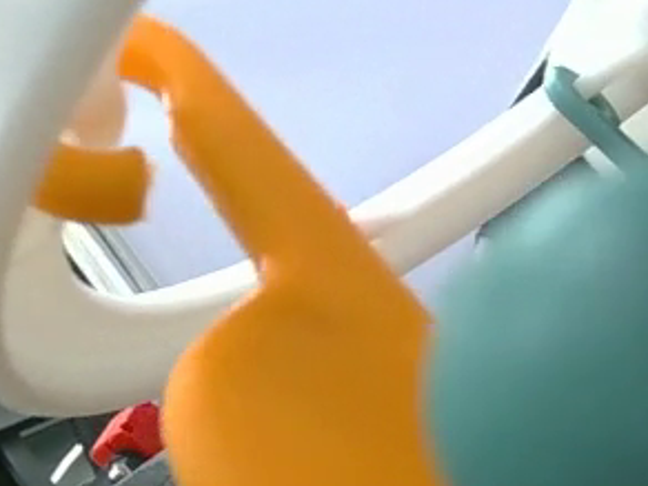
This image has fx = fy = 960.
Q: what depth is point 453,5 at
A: around 59.1 cm
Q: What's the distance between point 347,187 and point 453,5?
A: around 14.3 cm
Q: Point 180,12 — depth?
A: around 72.1 cm
